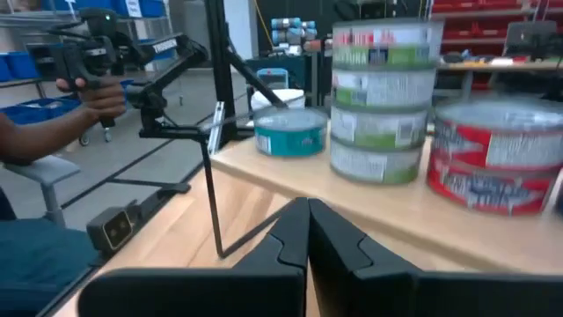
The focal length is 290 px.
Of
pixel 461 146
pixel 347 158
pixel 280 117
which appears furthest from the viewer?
pixel 280 117

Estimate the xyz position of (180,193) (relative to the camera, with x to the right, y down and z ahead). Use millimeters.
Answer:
(-190, 61, 530)

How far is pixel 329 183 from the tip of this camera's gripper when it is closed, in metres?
0.144

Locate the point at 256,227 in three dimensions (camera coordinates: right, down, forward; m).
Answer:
(-0.039, 0.100, 0.426)

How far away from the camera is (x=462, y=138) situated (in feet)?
0.643

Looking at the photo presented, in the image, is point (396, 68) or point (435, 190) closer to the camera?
point (396, 68)

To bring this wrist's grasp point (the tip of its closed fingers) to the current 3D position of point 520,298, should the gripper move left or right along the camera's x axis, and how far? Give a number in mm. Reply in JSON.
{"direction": "right", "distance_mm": 19}

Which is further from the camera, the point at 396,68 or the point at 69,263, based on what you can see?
the point at 69,263

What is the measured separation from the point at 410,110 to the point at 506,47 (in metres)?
3.559

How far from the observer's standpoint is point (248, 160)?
300mm

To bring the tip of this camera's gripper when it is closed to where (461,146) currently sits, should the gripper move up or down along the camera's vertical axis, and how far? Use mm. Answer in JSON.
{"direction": "up", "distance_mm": 28}

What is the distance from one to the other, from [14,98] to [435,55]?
4077 mm

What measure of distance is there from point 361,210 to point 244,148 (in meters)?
0.164

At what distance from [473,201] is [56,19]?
4222mm

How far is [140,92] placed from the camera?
75.3 centimetres

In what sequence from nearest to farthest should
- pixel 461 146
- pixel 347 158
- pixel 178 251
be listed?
pixel 461 146 → pixel 347 158 → pixel 178 251

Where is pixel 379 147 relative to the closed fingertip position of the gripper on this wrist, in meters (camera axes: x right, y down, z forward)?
(0.067, -0.029, 0.117)

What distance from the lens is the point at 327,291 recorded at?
0.250 feet

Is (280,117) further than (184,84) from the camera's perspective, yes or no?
No

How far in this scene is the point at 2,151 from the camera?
743 mm

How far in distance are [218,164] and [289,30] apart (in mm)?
2636

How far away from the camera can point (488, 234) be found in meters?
0.182

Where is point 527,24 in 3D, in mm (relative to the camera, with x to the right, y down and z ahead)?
(2392, -1331, 2755)

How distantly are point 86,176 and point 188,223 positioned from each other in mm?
2644

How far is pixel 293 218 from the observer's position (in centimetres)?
8.4

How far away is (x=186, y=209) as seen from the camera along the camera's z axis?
482mm

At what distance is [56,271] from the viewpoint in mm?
681
